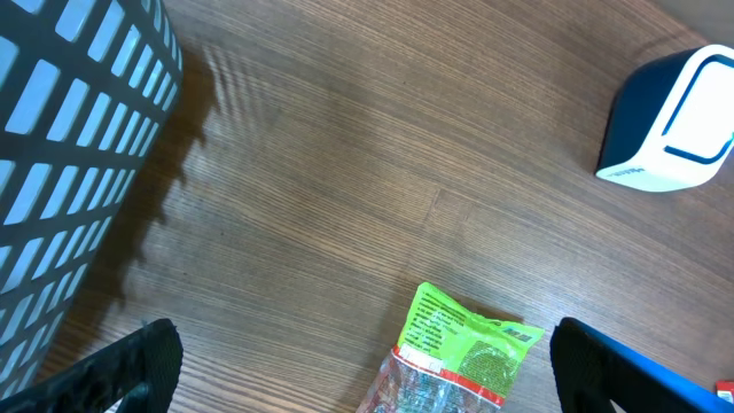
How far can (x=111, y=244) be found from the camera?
297 mm

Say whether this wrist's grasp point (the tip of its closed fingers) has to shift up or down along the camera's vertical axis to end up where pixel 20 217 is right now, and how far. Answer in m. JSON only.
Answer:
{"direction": "up", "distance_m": 0.029}

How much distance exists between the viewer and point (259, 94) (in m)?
0.316

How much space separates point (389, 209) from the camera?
34.3 centimetres

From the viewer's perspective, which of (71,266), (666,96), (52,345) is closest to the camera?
(71,266)

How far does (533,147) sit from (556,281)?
140 mm

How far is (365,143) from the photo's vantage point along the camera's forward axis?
0.336 m

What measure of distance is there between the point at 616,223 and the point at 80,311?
510mm

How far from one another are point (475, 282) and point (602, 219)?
158 millimetres

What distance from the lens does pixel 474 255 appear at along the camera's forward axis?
1.189 feet

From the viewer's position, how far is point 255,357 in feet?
1.061

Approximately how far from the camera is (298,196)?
326 mm

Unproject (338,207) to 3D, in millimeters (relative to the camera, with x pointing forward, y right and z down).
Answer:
(333, -26, -1)

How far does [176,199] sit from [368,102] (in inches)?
7.23

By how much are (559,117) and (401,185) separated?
7.09 inches

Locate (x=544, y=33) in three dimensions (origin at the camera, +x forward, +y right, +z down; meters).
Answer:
(0.369, 0.176, -0.174)

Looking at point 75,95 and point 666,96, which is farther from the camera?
point 666,96

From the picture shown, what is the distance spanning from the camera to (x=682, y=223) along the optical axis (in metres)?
0.414

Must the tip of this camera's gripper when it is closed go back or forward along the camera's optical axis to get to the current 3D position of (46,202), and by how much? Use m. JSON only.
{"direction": "forward", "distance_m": 0.082}

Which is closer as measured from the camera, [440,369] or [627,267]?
[440,369]

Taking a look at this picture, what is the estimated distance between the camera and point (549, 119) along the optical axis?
0.374 metres

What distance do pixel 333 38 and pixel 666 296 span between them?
1.480ft

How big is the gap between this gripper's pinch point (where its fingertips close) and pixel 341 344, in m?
0.261

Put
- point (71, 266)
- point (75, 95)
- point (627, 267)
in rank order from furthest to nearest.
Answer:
point (627, 267)
point (71, 266)
point (75, 95)

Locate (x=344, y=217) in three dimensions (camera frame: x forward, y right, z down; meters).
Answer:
(0.335, -0.021, 0.009)

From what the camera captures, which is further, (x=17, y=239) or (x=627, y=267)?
(x=627, y=267)

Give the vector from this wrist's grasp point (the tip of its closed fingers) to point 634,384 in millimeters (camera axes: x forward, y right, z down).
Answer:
(-29, 49, -2)
